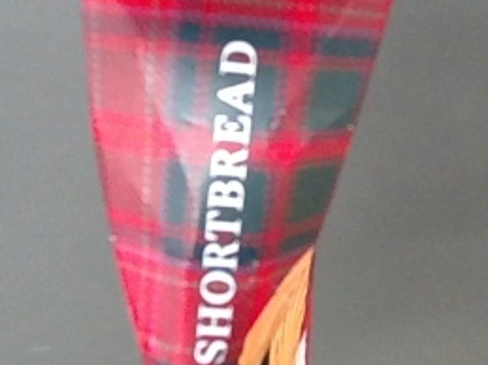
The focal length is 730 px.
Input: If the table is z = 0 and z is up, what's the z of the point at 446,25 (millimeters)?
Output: 0 millimetres
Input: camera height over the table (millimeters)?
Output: 507 millimetres
